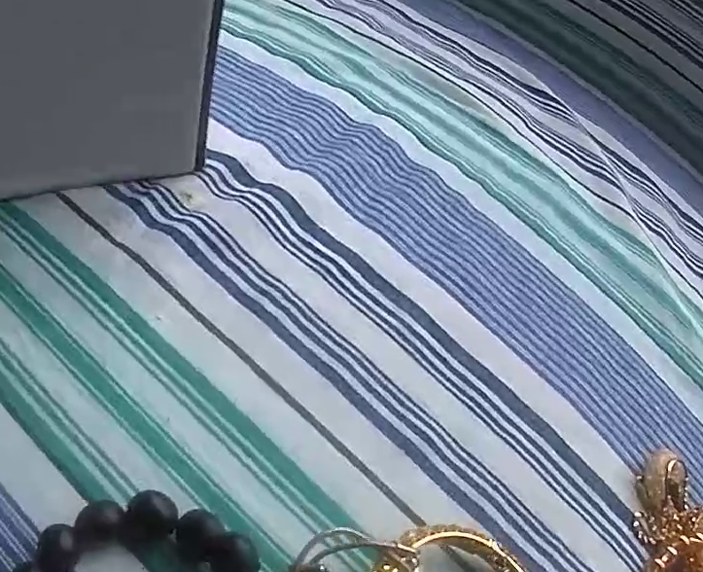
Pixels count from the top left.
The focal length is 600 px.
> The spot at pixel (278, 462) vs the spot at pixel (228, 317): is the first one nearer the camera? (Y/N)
Y.
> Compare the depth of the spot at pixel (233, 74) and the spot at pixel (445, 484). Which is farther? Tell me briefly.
The spot at pixel (233, 74) is the more distant one.
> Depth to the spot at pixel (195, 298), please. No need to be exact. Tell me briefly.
18 cm.
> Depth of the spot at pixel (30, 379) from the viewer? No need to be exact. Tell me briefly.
Close to 15 cm.
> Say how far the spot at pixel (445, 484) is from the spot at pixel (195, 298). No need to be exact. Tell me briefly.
Estimated: 10 cm.
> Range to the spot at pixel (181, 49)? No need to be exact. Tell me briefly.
That's 17 cm.
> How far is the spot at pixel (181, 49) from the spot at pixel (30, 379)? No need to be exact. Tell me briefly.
Around 11 cm, point to point.
